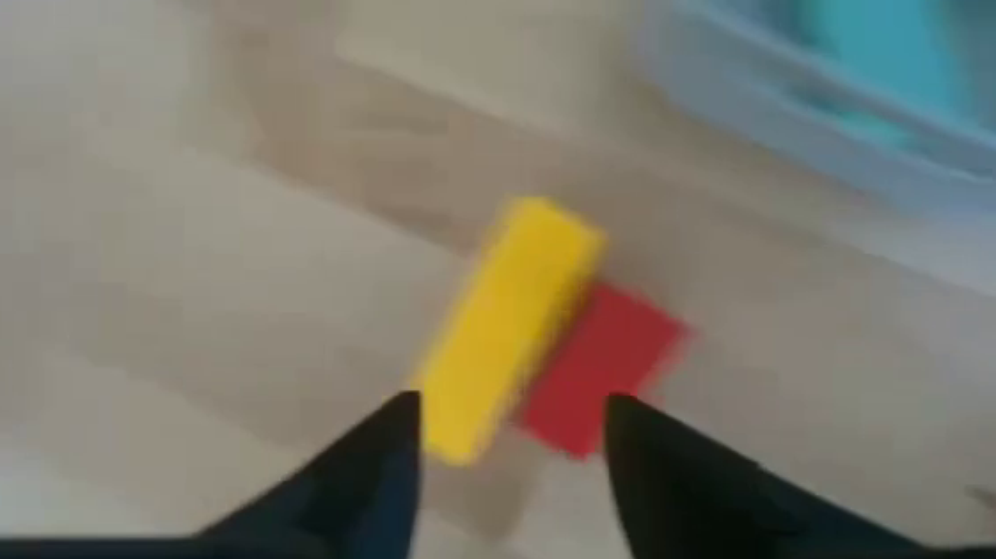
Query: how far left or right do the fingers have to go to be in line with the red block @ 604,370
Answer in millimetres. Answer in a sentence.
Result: To be in line with the red block @ 604,370, the fingertips should slide 27 millimetres right.
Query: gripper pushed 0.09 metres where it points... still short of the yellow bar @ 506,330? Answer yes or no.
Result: No
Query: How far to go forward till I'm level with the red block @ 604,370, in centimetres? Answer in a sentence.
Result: Along where the gripper points, the separation between its tips and the red block @ 604,370 is 4.5 centimetres.
